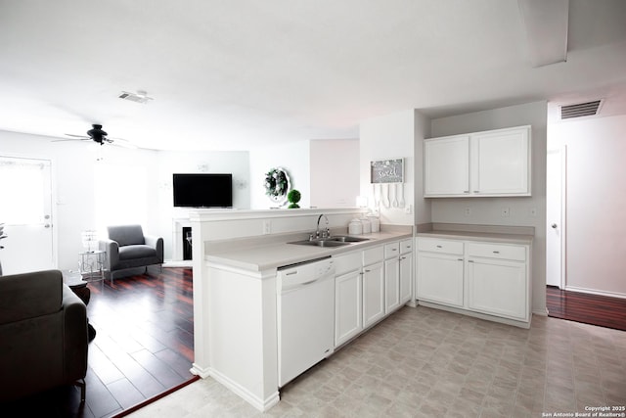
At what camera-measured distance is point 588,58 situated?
2.36m

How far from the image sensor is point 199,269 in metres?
2.20

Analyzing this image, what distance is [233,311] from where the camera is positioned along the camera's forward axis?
2045mm

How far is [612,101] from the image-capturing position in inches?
133

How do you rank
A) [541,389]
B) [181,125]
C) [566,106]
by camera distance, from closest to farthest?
1. [541,389]
2. [566,106]
3. [181,125]

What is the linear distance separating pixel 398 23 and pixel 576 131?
3.87 meters

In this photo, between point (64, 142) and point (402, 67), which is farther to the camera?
point (64, 142)

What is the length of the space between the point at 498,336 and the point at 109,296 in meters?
4.81

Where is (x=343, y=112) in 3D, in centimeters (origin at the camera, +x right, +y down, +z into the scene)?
(39, -121, 380)

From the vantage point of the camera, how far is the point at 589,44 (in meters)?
2.15

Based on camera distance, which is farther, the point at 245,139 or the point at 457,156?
the point at 245,139

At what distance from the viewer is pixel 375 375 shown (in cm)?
224

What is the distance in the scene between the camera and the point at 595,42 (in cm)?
212

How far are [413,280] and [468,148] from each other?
1.68 m

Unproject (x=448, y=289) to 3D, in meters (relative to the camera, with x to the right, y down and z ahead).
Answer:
(1.53, 0.91, 3.42)

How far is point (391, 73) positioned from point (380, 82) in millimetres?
202

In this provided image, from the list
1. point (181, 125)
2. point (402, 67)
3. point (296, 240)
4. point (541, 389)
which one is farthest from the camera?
point (181, 125)

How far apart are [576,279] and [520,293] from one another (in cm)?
206

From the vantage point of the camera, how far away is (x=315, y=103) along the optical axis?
11.4 feet

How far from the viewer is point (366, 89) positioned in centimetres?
301

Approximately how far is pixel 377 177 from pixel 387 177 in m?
0.16

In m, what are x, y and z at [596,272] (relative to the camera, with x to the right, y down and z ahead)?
(3.83, 0.86, 4.09)

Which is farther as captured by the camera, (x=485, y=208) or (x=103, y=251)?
(x=103, y=251)
